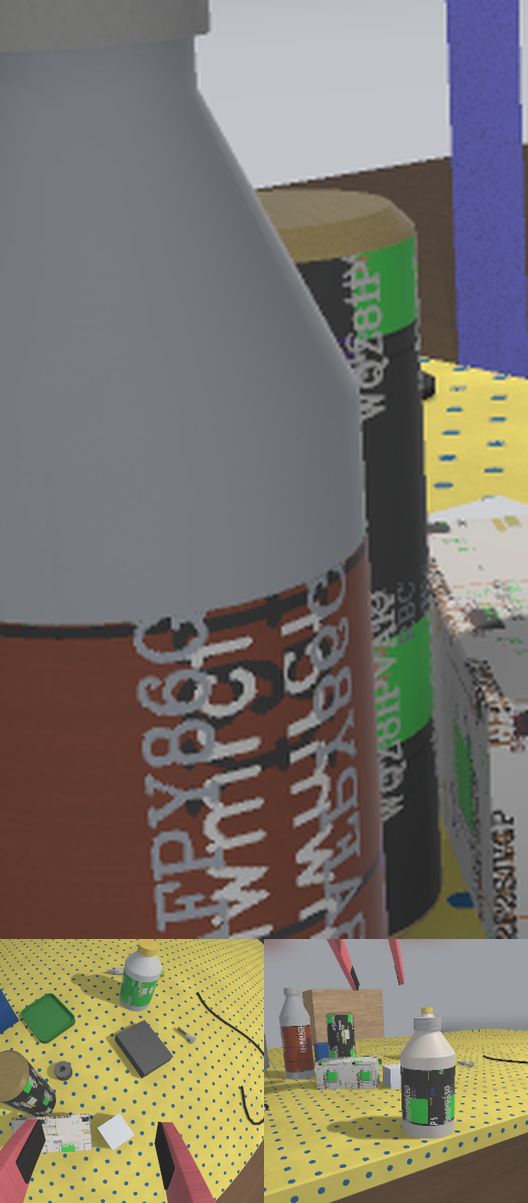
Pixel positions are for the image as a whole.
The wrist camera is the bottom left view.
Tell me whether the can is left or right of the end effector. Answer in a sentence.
Relative to my fingers, the can is on my left.
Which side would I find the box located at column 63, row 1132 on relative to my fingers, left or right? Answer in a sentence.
The box located at column 63, row 1132 is positioned to the gripper's left.
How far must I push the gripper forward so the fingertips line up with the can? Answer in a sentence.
Counting only the direction the gripper points, the can is ahead of the jaw tips by 2.2 inches.
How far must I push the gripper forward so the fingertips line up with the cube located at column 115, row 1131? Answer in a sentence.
Counting only the direction the gripper points, the cube located at column 115, row 1131 is ahead of the jaw tips by 4.3 inches.
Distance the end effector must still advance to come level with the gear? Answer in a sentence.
The forward offset of the gear from the gripper's fingertips along the gripper's axis is 7.4 inches.
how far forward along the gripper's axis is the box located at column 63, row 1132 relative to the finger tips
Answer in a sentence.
Measured along the approach axis, the fingertips are short of the box located at column 63, row 1132 by 3.7 inches.
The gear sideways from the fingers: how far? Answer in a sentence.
The left-right offset of the gear with respect to the end effector is 2.9 inches left.
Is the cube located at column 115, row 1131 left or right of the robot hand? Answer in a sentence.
To reach the cube located at column 115, row 1131, the hand has to go right.
